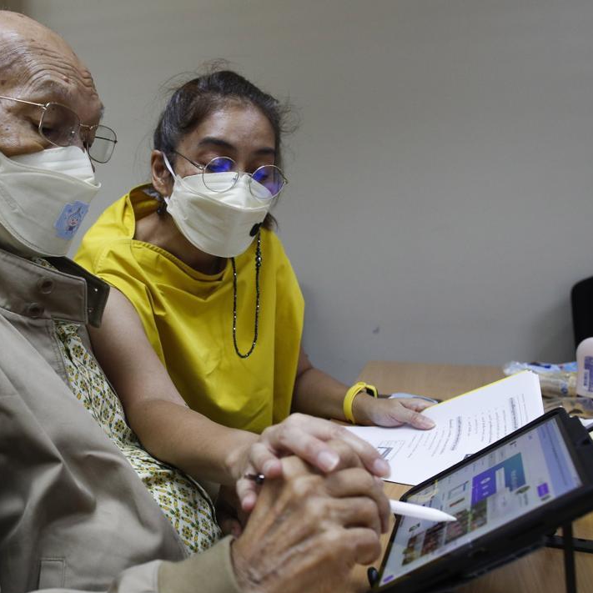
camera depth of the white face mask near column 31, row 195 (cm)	70.8
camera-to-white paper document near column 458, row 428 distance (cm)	82.2
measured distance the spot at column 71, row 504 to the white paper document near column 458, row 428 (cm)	43.0
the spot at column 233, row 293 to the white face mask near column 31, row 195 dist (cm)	44.0
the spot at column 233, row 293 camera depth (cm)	109.6
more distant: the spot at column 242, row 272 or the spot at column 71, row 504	spot at column 242, row 272
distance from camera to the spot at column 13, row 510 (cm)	59.0
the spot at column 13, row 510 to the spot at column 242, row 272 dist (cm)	61.0
